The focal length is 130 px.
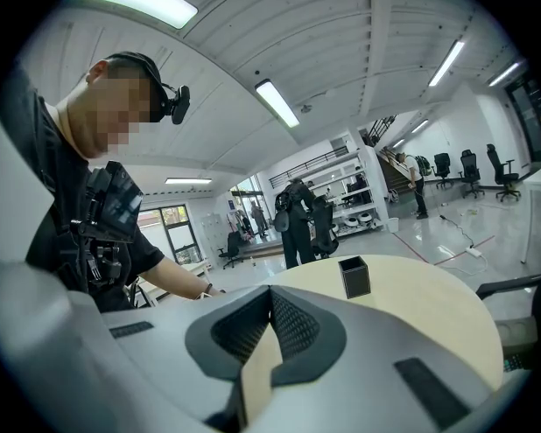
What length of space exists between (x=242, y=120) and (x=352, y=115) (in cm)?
273.5

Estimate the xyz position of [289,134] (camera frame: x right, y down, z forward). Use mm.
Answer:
(407, -1775, 2580)

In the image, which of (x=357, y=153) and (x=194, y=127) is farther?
(x=357, y=153)

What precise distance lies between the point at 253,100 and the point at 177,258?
453.3 centimetres

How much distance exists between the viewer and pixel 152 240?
315.5 centimetres

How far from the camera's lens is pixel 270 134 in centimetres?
266.1

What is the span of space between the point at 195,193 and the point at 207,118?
330.8cm

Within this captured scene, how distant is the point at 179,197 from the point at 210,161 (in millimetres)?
1950

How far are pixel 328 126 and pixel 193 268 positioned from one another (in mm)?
4283

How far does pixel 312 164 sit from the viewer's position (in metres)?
7.498

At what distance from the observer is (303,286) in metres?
0.596

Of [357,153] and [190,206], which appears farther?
[190,206]

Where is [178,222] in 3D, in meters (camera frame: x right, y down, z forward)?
(-3.108, 0.198, 3.923)

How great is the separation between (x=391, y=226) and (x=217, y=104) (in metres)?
3.733

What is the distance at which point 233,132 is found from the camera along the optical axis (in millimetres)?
2213

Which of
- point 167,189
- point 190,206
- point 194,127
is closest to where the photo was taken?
point 194,127

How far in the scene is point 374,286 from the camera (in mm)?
397

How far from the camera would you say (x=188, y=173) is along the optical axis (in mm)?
2953

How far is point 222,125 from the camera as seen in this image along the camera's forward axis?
192.5 centimetres

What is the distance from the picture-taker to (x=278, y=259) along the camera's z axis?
3316 millimetres

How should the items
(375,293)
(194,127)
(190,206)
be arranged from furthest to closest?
(190,206) → (194,127) → (375,293)

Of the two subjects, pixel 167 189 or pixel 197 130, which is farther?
pixel 167 189

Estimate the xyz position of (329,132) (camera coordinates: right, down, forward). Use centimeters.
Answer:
(151.3, -215.8, 291.2)
